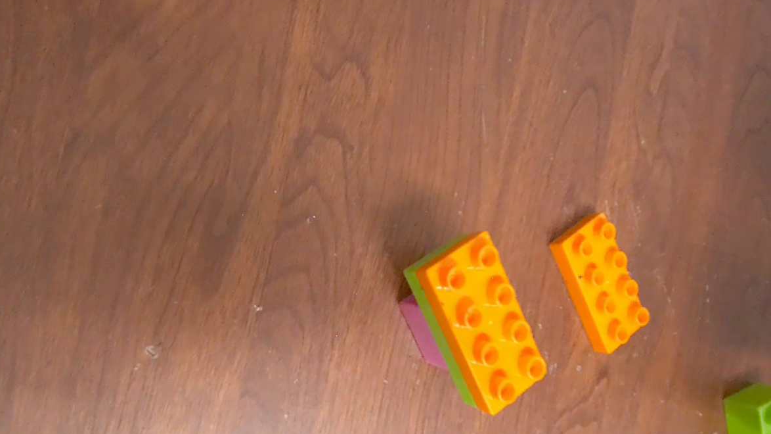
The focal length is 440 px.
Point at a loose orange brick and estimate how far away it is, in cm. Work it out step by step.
Location: (600, 283)
Edges: (577, 225), (626, 341)
Size in pixels = √((626 − 577)² + (341 − 225)²) = 126 px
Real size ≈ 6.4 cm
Depth = focal length × real size / size in pixels = 440 × 6.4 / 126 = 22.3 cm
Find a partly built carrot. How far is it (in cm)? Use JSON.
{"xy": [484, 320], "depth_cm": 17.7}
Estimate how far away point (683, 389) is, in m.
0.262
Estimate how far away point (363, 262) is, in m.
0.204
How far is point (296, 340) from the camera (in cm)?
19.6
